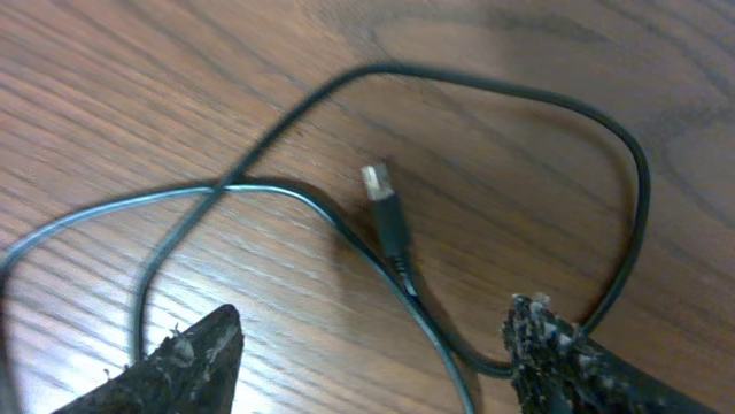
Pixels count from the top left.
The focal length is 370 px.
How far from the camera would you say the spot at pixel column 663, row 101 is? -> 16cm
distance from the spot at pixel column 317, row 46 to the spot at pixel column 710, row 244? -> 19cm
camera to the spot at pixel column 30, row 220 distance pls -> 14cm
7.1cm — is the spot at pixel column 710, row 244 closer than that to the camera? -> No
What's the distance from my viewpoint to the spot at pixel column 407, row 216? -> 15cm
Looking at this photo, what's the depth of the spot at pixel column 456, row 362? -> 15cm
